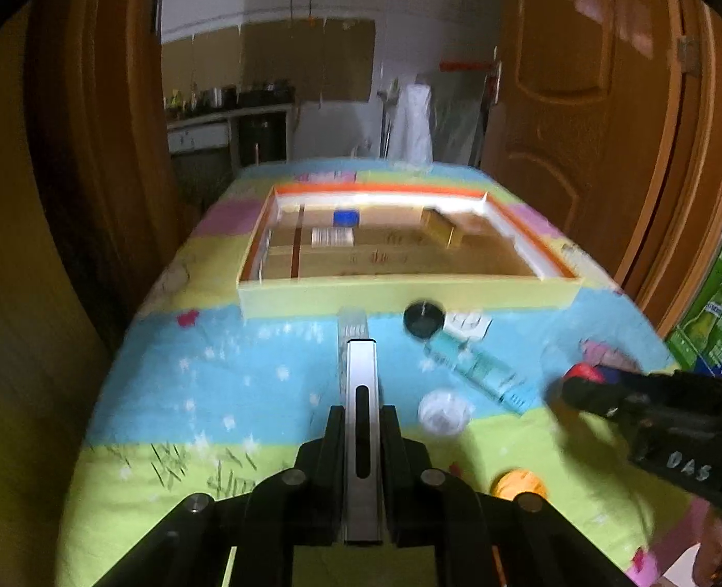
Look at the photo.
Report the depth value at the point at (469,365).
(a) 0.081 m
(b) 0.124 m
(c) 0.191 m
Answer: c
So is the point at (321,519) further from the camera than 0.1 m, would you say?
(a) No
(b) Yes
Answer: a
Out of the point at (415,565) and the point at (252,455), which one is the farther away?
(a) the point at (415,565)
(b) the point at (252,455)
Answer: b
